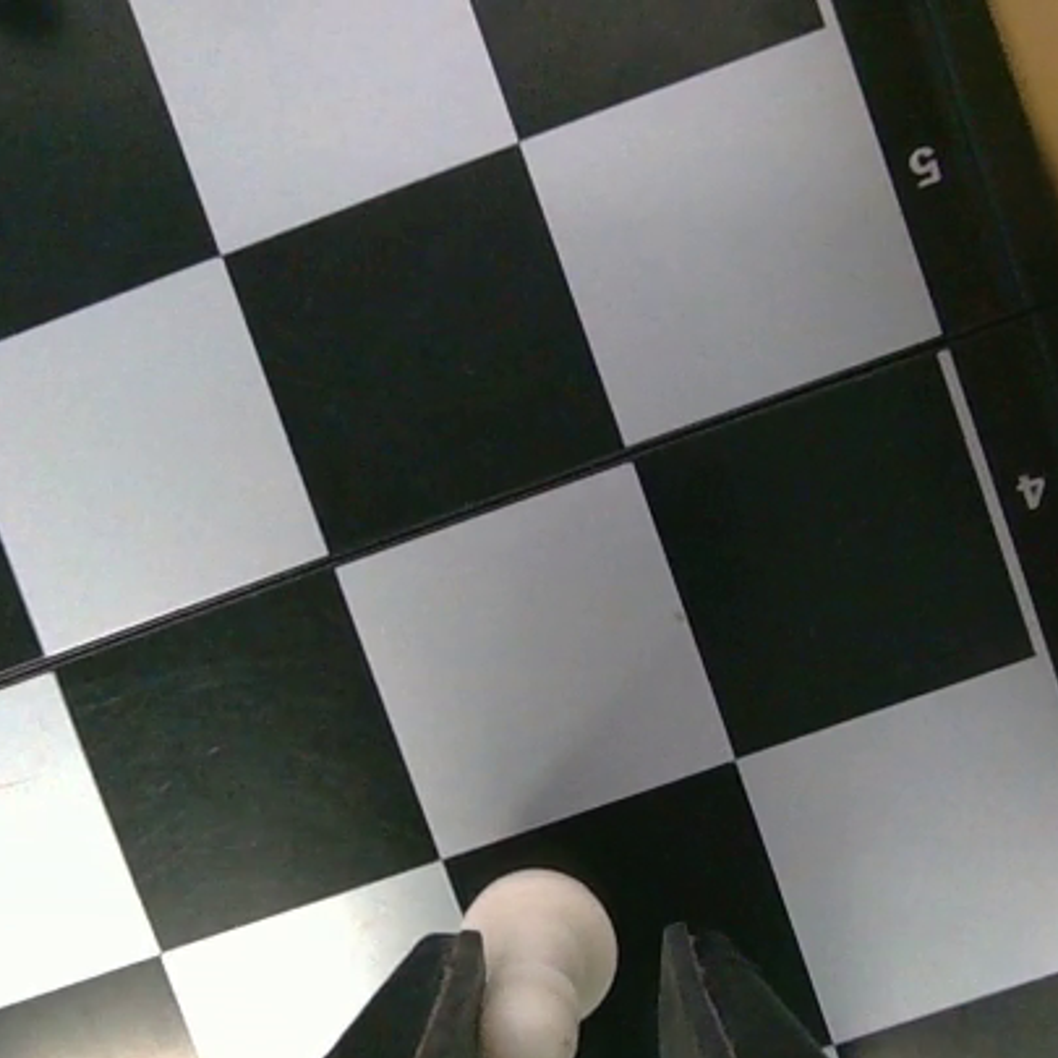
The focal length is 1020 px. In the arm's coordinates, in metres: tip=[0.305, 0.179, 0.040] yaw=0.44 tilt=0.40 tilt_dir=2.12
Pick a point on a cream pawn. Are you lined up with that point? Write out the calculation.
Cream pawn: at (555, 915)
Spot straight below the gripper: (570, 994)
Gap right in the picture ~ -0.001 m
Gap up in the picture ~ 0.006 m
Picture right, in the arm's axes = (cos(yaw), sin(yaw)) = (cos(0.44), sin(0.44)) = (0.905, 0.426)
Picture up, in the arm's axes = (-sin(yaw), cos(yaw)) = (-0.426, 0.905)
Move = gap right * picture right + gap up * picture up = -0.001 * (0.905, 0.426) + 0.006 * (-0.426, 0.905) = (-0.003, 0.005) m
New position = tip + move = (0.305, 0.179) + (-0.003, 0.005) = (0.302, 0.184) m
Distance to move = sqrt((-0.003)**2 + 0.005**2) = 0.006 m
Lined up (within 0.02 m)? 0.006 < 0.02, so yes
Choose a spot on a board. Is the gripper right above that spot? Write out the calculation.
Board: at (510, 262)
Spot straight below the gripper: (570, 994)
Gap right in the picture ~ -0.006 m
Gap up in the picture ~ 0.070 m
Picture right, in the arm's axes = (cos(yaw), sin(yaw)) = (cos(0.44), sin(0.44)) = (0.905, 0.426)
Picture up, in the arm's axes = (-sin(yaw), cos(yaw)) = (-0.426, 0.905)
Move = gap right * picture right + gap up * picture up = -0.006 * (0.905, 0.426) + 0.070 * (-0.426, 0.905) = (-0.035, 0.061) m
New position = tip + move = (0.305, 0.179) + (-0.035, 0.061) = (0.270, 0.240) m
Distance to move = sqrt((-0.035)**2 + 0.061**2) = 0.070 m
Lined up (within 0.02 m)? 0.070 >= 0.02, so no
